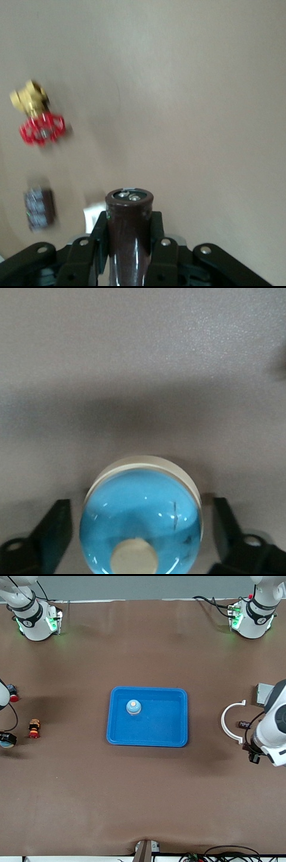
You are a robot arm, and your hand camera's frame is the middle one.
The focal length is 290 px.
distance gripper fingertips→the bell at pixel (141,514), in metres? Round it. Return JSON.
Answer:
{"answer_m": 0.05}
